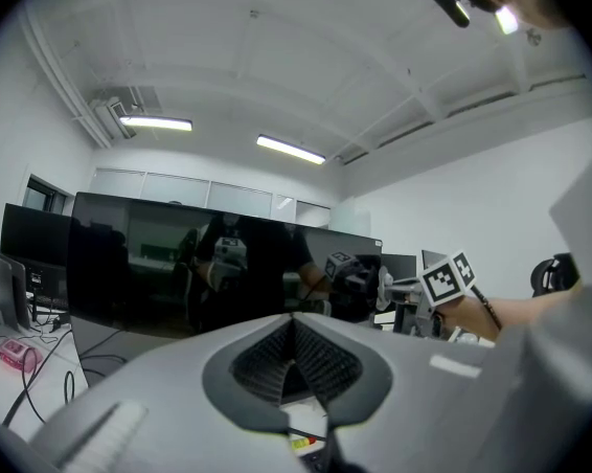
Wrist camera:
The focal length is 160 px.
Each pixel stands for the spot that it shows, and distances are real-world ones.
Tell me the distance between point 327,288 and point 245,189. 2.77 m.
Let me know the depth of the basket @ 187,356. No basket in this image.
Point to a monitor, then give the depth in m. 211,271, 0.20 m
